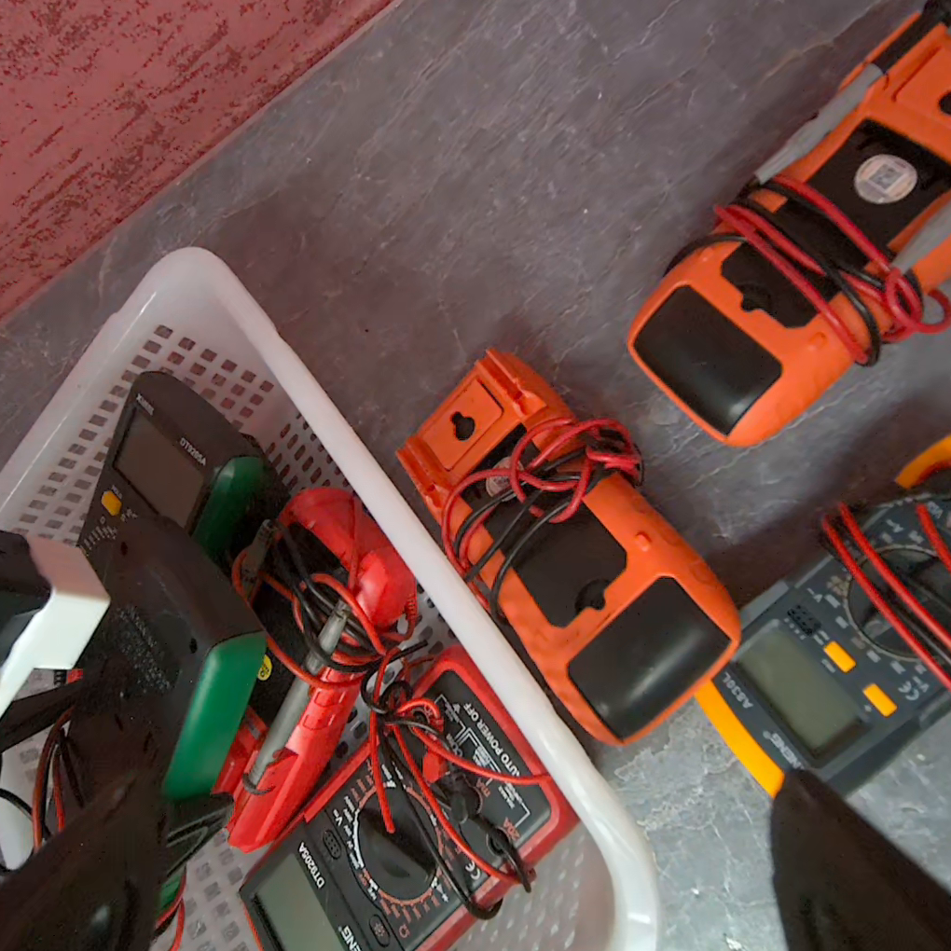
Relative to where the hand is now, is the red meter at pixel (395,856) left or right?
Left.
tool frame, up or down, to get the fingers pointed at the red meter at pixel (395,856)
Down.
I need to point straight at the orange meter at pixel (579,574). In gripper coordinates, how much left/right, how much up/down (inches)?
Right: 1.9in, down: 2.7in.
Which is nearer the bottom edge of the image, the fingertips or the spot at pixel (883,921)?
The spot at pixel (883,921).
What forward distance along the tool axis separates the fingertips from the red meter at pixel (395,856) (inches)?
About 4.4in.
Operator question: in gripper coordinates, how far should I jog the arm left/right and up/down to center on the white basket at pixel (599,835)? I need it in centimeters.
Right: 4.3cm, down: 9.5cm.
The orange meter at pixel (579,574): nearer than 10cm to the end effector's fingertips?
No.
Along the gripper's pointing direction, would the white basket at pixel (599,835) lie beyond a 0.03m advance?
Yes.
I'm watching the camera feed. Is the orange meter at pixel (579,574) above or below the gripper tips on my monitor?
Above.
